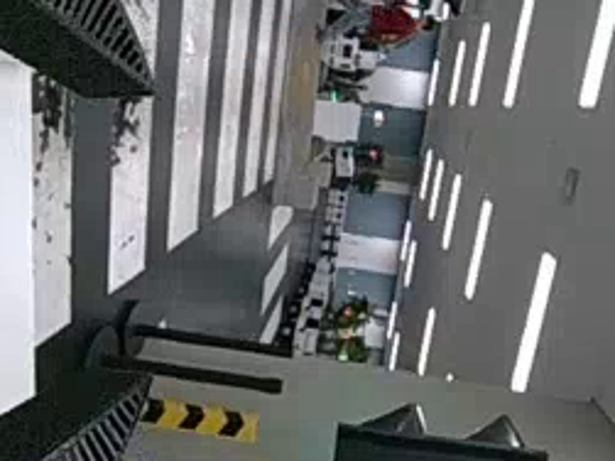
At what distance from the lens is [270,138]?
6069 millimetres

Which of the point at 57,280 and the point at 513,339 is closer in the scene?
the point at 57,280

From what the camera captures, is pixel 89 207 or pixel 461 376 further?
pixel 461 376

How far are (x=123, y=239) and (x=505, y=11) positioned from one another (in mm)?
6424

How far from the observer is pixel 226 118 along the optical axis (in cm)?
415.2

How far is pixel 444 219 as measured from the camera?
9096mm

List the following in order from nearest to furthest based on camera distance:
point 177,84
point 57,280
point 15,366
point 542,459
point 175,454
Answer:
point 15,366 → point 542,459 → point 57,280 → point 175,454 → point 177,84

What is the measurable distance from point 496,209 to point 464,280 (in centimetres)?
135.0

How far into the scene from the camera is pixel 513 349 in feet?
15.225

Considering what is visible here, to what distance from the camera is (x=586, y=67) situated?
3948 mm

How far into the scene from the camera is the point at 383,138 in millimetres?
13781

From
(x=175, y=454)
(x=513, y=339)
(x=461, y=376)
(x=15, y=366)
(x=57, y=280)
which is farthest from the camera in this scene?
(x=461, y=376)

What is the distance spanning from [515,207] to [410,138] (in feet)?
28.597

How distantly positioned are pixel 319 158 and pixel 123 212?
7.277 meters

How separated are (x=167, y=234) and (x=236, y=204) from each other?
165.1cm

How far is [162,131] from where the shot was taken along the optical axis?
297.4 cm

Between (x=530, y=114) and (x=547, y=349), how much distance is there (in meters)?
2.515

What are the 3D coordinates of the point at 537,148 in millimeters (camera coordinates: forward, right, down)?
(4839, 2160, -772)

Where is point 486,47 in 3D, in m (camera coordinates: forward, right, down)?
(7.943, 2.736, -2.796)

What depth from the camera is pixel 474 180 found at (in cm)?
748.4

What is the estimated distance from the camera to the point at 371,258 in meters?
14.193

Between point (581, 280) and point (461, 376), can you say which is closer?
point (581, 280)

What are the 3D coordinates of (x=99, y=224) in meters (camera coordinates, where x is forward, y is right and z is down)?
(2.418, -0.918, -0.027)
